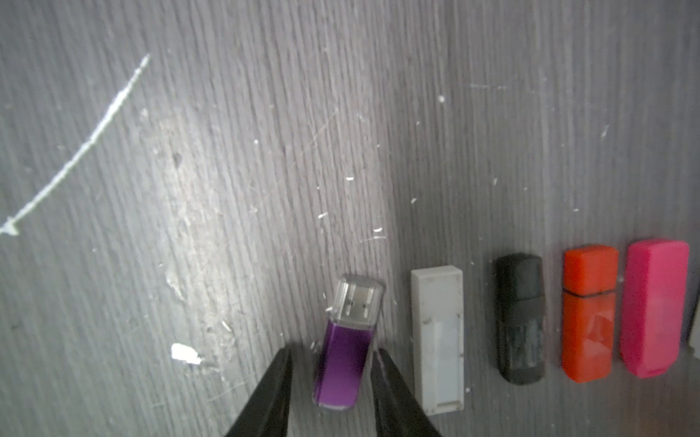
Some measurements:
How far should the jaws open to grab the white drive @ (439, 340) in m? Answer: About 0.019 meters
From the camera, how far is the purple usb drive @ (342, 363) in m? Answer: About 0.091 meters
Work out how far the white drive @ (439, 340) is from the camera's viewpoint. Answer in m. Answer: About 0.093 meters
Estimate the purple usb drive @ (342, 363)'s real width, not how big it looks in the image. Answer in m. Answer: About 0.019 meters
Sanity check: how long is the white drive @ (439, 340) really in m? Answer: About 0.056 meters
